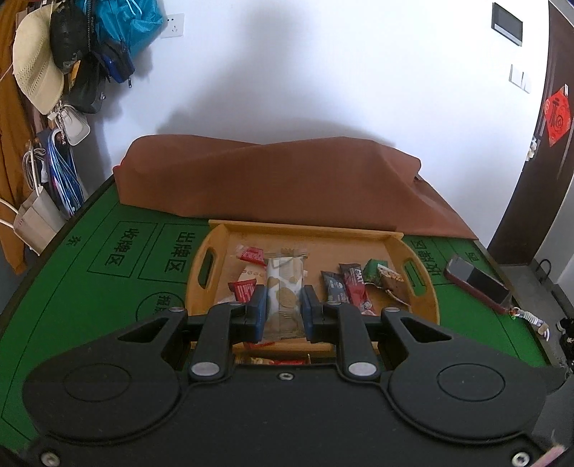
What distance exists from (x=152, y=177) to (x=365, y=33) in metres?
0.825

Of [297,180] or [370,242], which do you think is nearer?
[370,242]

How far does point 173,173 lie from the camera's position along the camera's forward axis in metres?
0.497

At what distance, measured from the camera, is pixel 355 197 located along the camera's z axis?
0.563 metres

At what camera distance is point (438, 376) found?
0.166ft

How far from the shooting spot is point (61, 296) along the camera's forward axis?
0.322 m

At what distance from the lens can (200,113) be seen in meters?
0.887

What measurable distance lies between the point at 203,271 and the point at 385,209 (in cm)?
39.2

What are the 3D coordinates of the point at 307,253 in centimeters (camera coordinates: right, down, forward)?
(3.6, 4.6, 46.3)

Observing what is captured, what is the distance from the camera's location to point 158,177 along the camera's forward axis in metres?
0.491

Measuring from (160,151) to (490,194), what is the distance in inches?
57.31

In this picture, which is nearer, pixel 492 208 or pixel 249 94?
pixel 249 94

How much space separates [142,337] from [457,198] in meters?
1.369

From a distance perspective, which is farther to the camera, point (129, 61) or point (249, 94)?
point (249, 94)

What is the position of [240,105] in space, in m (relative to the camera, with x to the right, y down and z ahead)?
(-0.164, -0.432, 0.880)

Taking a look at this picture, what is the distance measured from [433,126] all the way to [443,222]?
58.5cm

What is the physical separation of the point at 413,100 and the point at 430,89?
0.094 metres

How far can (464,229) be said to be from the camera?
0.560 meters

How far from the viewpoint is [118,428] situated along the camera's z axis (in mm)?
34

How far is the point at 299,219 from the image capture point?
53.0cm

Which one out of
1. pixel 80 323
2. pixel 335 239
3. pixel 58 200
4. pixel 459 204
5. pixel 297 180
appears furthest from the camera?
pixel 459 204

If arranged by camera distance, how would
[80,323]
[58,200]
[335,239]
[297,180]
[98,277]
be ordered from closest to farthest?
[80,323] → [98,277] → [335,239] → [297,180] → [58,200]

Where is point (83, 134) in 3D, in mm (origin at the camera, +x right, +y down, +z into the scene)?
(-593, -271, 580)
